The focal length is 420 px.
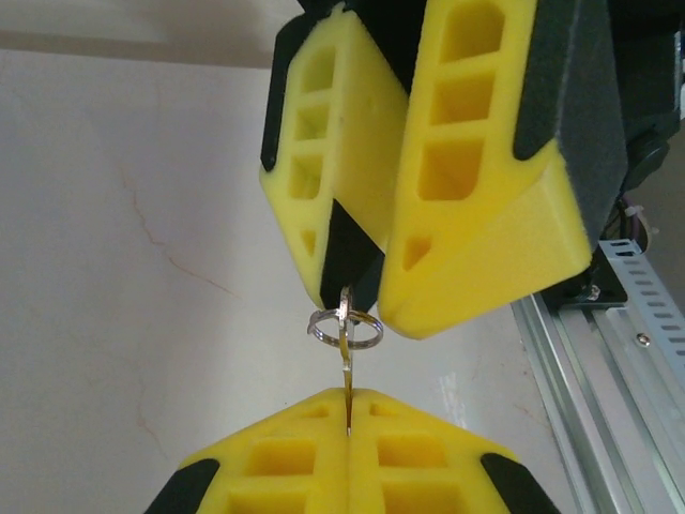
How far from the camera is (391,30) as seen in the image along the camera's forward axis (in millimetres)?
96

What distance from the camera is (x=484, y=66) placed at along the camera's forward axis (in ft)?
0.217

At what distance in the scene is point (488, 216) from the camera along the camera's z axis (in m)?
0.063

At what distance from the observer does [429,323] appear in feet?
0.248

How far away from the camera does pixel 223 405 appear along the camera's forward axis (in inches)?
10.47

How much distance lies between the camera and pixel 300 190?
0.094 metres

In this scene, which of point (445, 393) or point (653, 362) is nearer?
point (445, 393)

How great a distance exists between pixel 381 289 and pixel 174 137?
40.3 cm

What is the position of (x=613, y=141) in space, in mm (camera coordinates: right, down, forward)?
(51, -22, 78)

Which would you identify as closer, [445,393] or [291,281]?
[445,393]

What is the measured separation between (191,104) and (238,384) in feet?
1.051

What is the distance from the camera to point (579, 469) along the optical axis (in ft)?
0.880

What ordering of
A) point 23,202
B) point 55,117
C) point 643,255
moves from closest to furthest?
point 23,202, point 643,255, point 55,117

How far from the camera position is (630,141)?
11.12 inches

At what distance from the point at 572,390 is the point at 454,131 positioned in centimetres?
29.4

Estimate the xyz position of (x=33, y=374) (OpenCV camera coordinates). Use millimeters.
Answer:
(-196, 75, 264)

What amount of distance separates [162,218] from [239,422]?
18.5 centimetres
